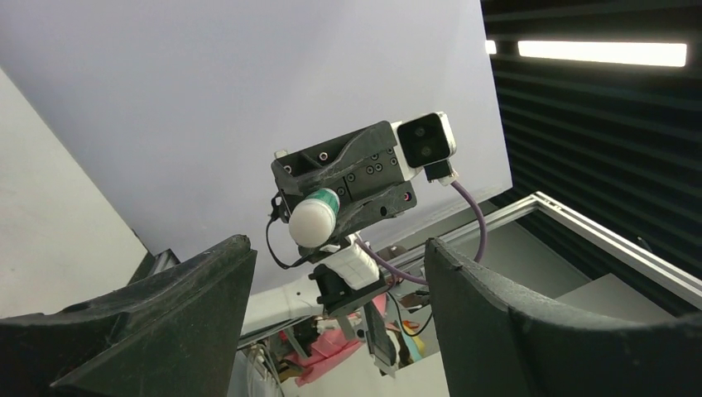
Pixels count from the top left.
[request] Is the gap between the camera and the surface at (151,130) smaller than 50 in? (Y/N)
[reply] Y
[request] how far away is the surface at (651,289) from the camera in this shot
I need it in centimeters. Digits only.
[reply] 260
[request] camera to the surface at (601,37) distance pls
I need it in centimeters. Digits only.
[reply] 210
